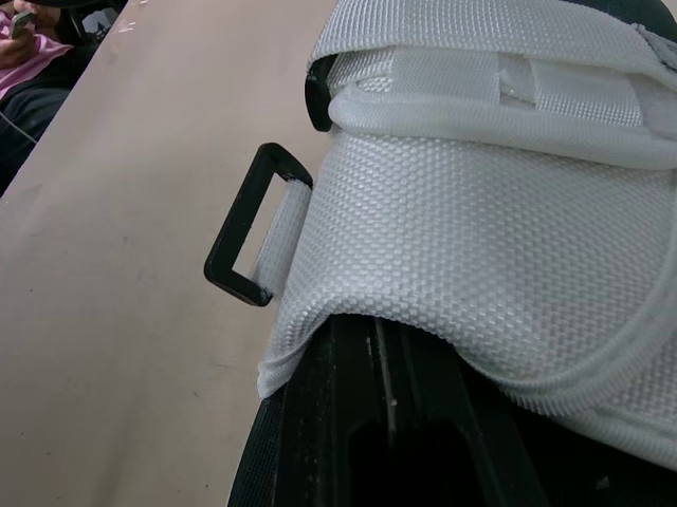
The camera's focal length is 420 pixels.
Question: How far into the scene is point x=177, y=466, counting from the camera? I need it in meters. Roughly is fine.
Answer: 0.11 meters.

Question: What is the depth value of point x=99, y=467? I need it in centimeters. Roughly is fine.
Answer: 11 centimeters.

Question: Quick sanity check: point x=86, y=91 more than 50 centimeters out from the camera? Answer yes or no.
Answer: No.

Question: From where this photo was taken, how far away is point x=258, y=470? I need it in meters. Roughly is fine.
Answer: 0.07 meters.

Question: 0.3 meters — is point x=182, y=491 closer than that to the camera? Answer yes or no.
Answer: Yes.

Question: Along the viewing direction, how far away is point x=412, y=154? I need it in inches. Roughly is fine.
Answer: 3 inches.

